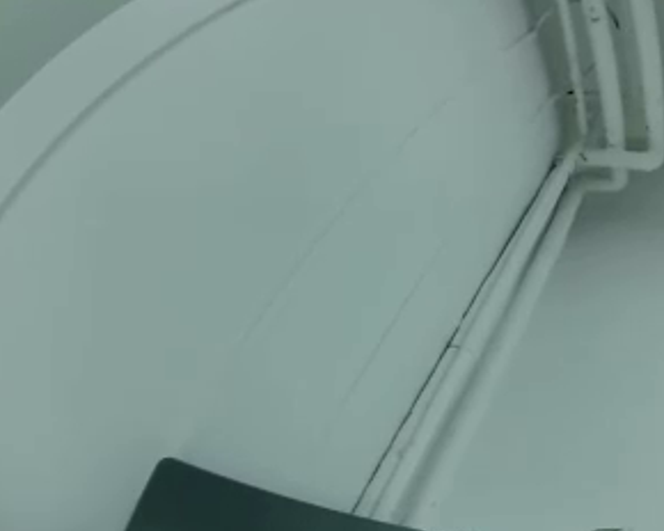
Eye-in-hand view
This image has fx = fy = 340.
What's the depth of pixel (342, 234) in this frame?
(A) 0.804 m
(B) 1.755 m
(A)

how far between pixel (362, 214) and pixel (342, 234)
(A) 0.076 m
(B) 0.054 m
(A)

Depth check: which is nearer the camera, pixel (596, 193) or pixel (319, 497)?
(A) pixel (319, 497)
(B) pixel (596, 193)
(A)

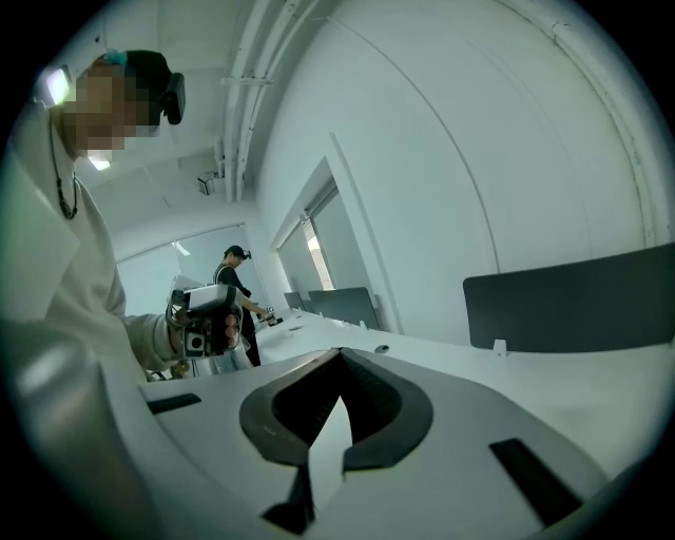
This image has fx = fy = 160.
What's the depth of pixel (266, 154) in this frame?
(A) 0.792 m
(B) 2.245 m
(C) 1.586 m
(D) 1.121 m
(C)

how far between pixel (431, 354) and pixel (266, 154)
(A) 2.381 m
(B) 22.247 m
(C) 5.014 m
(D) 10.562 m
(A)

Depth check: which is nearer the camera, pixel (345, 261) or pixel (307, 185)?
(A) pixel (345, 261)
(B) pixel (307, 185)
(B)

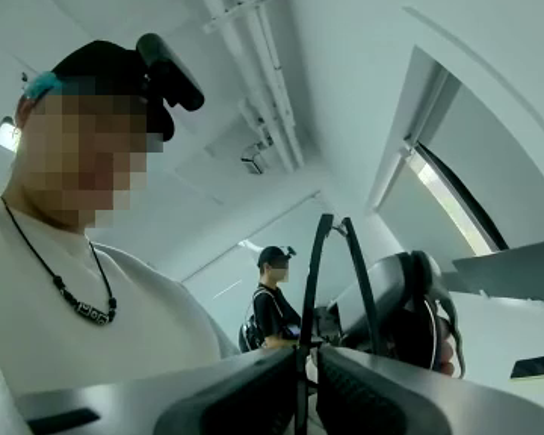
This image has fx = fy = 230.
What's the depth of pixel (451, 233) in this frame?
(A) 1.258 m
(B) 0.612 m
(A)

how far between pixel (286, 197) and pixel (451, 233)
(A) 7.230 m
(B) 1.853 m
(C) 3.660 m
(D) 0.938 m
(B)

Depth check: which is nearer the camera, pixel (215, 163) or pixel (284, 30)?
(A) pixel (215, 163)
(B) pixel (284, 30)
(B)

